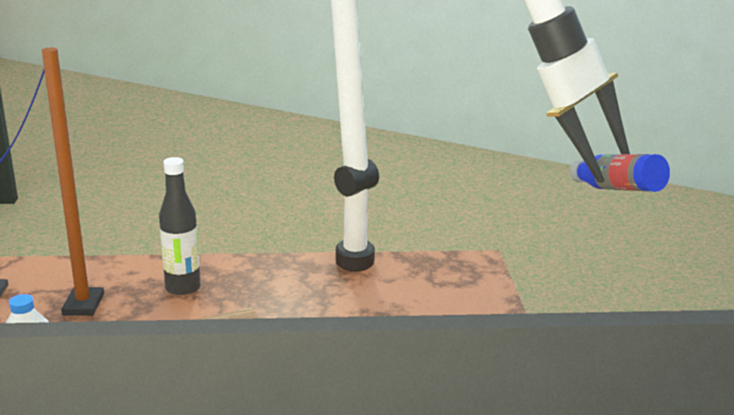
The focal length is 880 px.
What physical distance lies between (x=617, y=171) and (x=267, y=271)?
68.0cm

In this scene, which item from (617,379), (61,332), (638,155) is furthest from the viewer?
(638,155)

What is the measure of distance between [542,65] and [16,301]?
2.474ft

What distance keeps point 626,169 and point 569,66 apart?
14.9cm

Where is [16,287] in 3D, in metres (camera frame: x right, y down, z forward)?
(-0.593, 0.136, 1.491)

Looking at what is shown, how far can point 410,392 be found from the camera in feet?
2.299

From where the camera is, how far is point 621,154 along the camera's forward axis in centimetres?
114.3

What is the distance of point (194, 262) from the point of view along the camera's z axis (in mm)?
1471

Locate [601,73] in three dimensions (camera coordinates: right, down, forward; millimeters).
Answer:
(296, -169, 1115)

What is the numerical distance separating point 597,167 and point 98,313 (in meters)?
0.817

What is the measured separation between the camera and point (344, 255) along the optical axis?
5.103 feet

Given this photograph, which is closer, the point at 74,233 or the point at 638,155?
the point at 638,155

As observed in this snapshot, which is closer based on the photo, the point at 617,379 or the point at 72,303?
the point at 617,379

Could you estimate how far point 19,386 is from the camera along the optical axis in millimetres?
672

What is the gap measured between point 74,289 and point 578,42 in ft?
2.872

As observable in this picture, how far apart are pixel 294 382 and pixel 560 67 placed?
585 millimetres

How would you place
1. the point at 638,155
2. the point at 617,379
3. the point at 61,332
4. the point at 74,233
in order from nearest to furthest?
the point at 61,332 < the point at 617,379 < the point at 638,155 < the point at 74,233

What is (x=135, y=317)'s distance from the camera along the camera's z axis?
141.6 cm

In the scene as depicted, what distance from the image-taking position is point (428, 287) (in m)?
1.523

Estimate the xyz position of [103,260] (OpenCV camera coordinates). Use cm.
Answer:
(-47.3, 9.6, 158.2)

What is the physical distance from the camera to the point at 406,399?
703mm

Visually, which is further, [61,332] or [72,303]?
[72,303]

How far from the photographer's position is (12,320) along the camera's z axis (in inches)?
46.17
